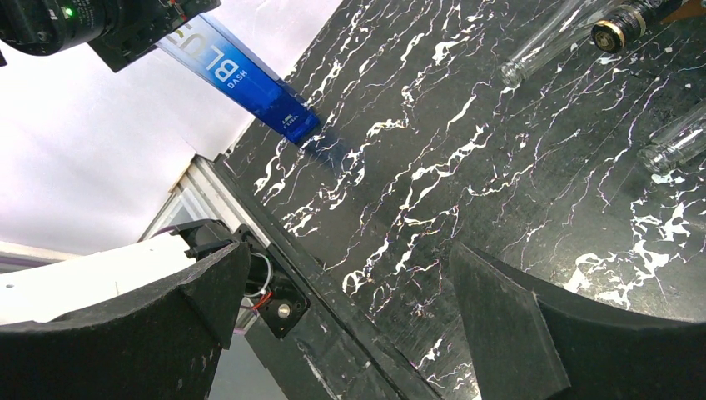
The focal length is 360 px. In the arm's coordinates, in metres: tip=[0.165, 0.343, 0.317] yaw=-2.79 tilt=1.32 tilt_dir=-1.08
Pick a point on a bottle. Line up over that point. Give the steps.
Bottle: pixel (678, 145)
Spot straight below the gripper: (485, 317)
Offset right in the picture ~ 0.186 m
Offset up in the picture ~ 0.117 m
Picture right, in the arm's axes = (cos(yaw), sin(yaw)) = (cos(-2.79), sin(-2.79)) = (-0.939, -0.344)
Picture up, in the arm's axes = (-sin(yaw), cos(yaw)) = (0.344, -0.939)
Move = offset right * picture right + offset up * picture up = 0.186 * (-0.939, -0.344) + 0.117 * (0.344, -0.939) = (-0.134, -0.174) m
Goal = tip + move = (0.165, 0.343) + (-0.134, -0.174) = (0.031, 0.169) m
Length of the move = sqrt((-0.134)**2 + (-0.174)**2) = 0.220 m
Lined up before moving (within 0.02 m)? 0.220 >= 0.02, so no
